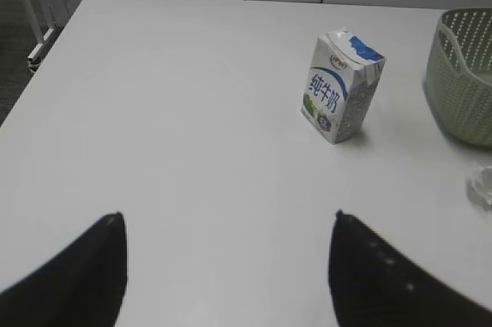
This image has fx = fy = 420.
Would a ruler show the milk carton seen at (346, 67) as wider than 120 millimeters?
nope
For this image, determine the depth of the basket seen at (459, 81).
approximately 43.9 centimeters
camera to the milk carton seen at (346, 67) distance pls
approximately 41.9 centimeters
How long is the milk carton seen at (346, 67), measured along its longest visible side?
approximately 11.4 centimeters
